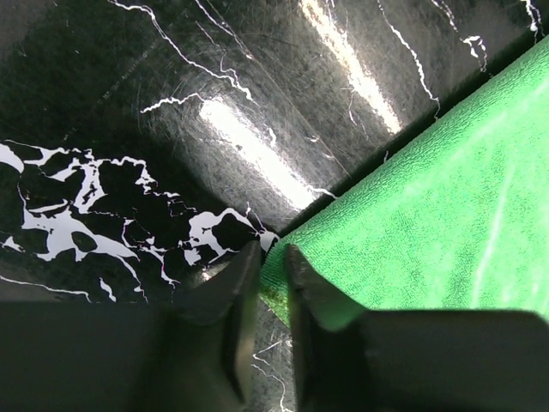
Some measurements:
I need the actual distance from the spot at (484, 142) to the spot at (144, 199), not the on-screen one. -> 16.3 centimetres
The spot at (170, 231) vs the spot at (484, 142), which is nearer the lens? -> the spot at (170, 231)
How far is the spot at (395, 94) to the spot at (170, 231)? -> 11.8 centimetres
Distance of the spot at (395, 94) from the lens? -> 15.5 centimetres
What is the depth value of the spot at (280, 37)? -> 12.9 centimetres
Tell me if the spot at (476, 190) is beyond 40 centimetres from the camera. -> no
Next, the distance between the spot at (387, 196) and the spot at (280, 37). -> 8.3 centimetres
